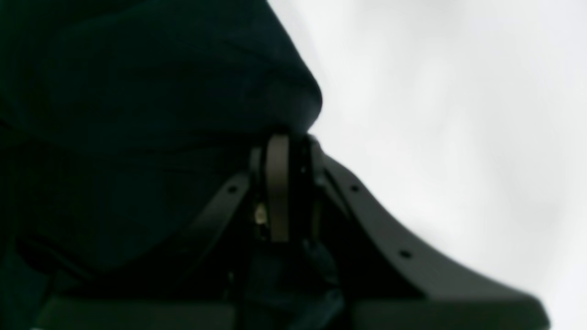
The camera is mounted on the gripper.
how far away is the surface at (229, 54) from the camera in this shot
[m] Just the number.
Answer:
0.118
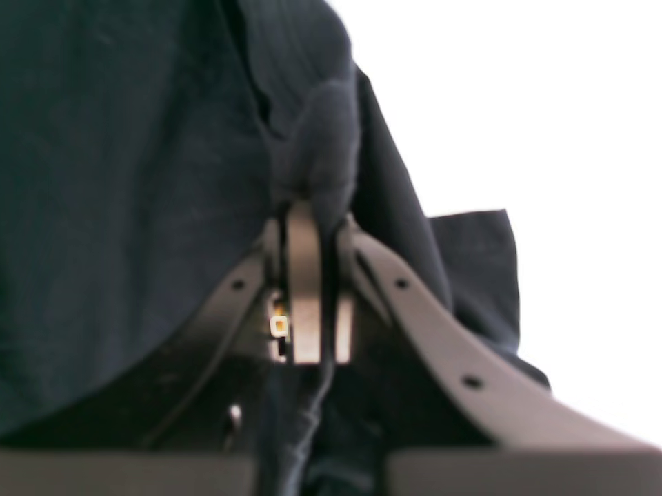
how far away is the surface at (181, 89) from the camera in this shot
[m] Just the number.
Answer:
0.161
